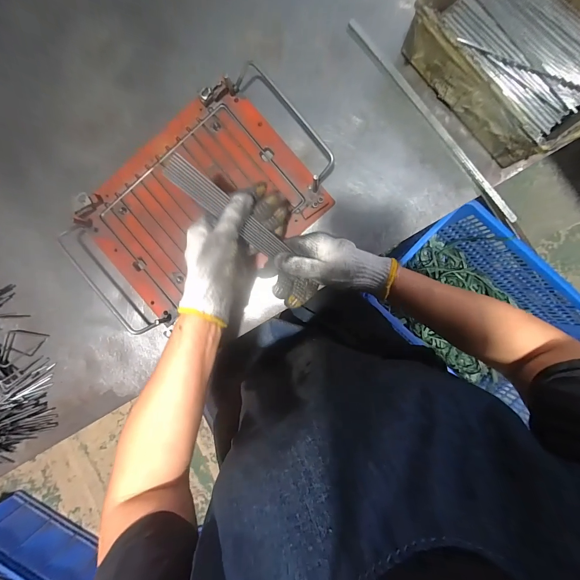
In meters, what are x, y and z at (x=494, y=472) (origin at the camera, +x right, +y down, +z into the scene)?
(0.127, 0.113, 0.178)

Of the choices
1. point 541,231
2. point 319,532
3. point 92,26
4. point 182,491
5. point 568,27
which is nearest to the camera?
point 319,532

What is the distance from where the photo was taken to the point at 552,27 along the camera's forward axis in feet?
1.14

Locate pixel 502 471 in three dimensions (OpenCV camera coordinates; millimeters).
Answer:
(130, 111, 177)

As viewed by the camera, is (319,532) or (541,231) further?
(541,231)

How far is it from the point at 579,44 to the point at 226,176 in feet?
1.52

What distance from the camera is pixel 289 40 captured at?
0.41 m

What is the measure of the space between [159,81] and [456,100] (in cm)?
42.9

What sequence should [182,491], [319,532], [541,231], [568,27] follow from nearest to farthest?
[319,532] → [182,491] → [568,27] → [541,231]

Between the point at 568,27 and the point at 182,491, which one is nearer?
the point at 182,491

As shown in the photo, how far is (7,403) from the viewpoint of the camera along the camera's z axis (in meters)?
0.42

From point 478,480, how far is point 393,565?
7.2 centimetres

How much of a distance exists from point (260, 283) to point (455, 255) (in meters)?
0.88

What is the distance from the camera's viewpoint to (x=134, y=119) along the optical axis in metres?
0.44

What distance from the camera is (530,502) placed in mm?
156

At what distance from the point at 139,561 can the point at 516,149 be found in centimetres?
56.9

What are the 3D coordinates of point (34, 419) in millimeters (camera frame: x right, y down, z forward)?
(-388, 197, 437)

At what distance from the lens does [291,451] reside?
0.24 meters

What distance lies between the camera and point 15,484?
119.7 cm

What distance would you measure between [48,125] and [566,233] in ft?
4.93

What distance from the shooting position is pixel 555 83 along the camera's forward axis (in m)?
0.35

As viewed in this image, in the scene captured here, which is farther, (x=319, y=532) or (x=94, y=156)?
(x=94, y=156)

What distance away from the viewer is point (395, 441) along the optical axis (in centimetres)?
21.3
